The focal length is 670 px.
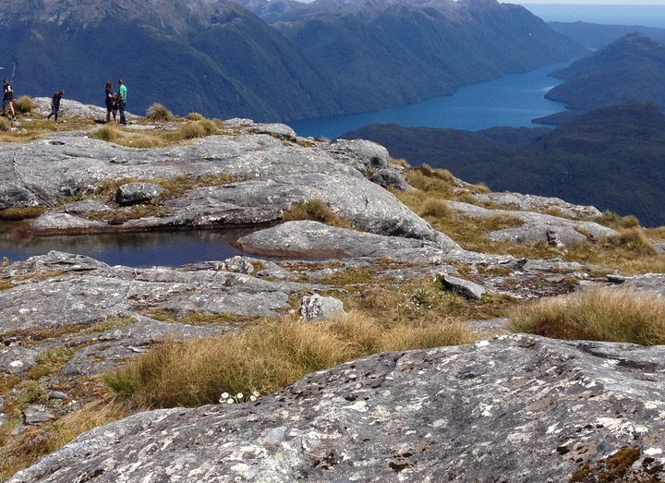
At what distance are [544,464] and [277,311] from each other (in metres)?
11.4

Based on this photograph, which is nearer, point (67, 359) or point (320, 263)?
point (67, 359)

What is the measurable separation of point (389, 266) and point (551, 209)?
26.0 m

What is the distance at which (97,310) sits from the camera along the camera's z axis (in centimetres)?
1542

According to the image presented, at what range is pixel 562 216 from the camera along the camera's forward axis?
42.0m

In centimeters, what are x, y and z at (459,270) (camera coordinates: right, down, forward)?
(396, 87, 2171)

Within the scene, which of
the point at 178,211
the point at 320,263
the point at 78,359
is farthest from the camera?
the point at 178,211

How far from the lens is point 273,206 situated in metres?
29.9

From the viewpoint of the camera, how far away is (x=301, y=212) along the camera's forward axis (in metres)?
29.6

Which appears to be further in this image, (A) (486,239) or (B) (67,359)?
(A) (486,239)

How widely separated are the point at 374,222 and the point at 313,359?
20568 millimetres

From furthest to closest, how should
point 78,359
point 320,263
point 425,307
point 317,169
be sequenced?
point 317,169
point 320,263
point 425,307
point 78,359

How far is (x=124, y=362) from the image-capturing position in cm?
1209

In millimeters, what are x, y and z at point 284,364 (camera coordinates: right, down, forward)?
(-666, 1626, 9078)

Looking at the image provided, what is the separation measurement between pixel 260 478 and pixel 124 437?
2536 millimetres

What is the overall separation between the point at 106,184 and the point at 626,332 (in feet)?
84.9

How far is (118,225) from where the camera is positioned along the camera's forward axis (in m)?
27.9

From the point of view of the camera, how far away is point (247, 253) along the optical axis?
24.9 metres

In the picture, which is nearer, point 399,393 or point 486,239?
point 399,393

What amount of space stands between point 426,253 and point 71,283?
1176 cm

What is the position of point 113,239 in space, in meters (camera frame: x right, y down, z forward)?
(-8.91, -0.09, 26.79)

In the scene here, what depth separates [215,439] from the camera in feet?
21.8

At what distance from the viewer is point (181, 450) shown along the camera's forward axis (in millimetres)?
6512
